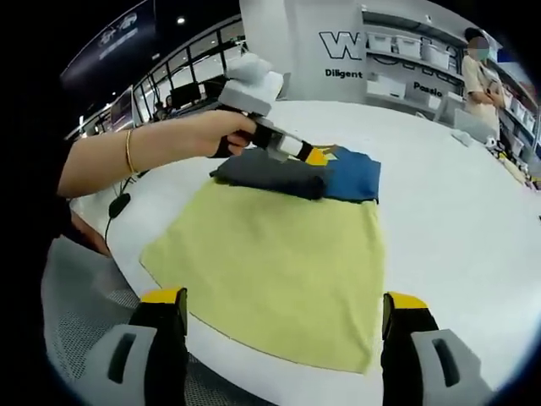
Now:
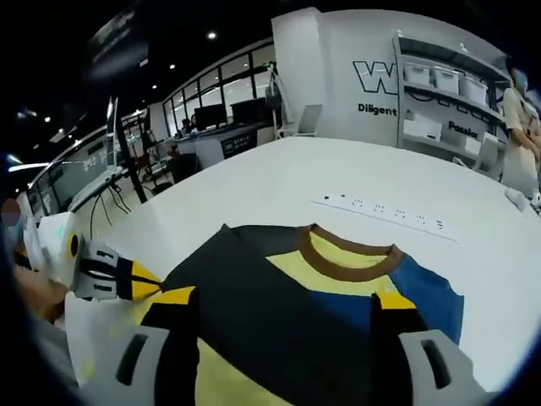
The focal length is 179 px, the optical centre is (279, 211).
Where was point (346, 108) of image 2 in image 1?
[313, 74]
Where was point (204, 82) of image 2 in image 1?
[173, 64]
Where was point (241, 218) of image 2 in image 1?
hidden
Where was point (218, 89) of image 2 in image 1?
[187, 68]
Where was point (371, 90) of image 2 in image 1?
[337, 56]
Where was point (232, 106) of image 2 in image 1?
[203, 83]
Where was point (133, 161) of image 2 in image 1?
hidden
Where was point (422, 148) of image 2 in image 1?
[387, 104]
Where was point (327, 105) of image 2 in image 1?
[295, 73]
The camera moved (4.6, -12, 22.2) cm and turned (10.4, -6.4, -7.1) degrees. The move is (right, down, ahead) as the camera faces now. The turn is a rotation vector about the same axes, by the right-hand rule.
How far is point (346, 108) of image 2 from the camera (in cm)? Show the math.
In image 1: (313, 74)
Lens distortion: too large to triangulate
Depth by eye: about 197.9 cm
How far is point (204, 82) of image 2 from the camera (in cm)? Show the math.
In image 1: (173, 64)
Lens distortion: too large to triangulate
Depth by eye: about 341.4 cm
